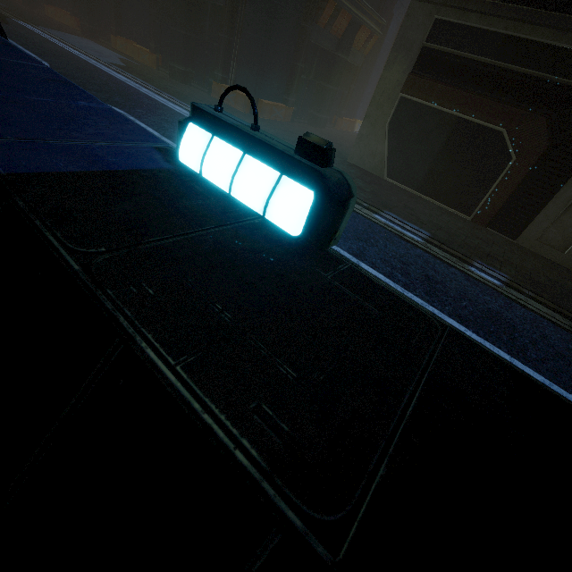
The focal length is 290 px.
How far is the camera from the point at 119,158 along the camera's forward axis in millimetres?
1843

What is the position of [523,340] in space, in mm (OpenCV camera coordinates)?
(4661, 1062, 5617)

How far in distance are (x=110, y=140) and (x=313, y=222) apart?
5.38 feet

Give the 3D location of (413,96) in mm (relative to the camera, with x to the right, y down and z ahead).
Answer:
(5246, -7823, 11781)

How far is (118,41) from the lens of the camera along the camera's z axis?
21.4 meters

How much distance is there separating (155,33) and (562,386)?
87.2 ft

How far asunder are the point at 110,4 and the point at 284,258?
30.5 meters

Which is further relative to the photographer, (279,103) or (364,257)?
(279,103)

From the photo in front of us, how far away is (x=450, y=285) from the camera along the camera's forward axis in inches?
260

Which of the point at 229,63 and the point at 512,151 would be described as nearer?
the point at 512,151

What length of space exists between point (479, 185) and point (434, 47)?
5492 mm

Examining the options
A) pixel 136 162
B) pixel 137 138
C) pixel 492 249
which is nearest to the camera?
pixel 136 162

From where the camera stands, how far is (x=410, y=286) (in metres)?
5.99

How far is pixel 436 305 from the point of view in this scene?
570 cm

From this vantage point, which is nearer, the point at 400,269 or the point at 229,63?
the point at 400,269

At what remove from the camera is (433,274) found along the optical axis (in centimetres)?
679

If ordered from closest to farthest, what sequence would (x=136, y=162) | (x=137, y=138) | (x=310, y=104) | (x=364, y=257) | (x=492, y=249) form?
(x=136, y=162) < (x=137, y=138) < (x=364, y=257) < (x=492, y=249) < (x=310, y=104)

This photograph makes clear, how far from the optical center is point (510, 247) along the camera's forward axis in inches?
416

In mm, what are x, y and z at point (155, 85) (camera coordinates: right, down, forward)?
(-6923, -10682, 15227)

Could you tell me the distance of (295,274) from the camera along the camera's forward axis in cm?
139

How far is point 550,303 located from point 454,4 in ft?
35.4

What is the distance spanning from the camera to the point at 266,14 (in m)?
14.3

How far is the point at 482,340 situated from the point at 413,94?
440 inches
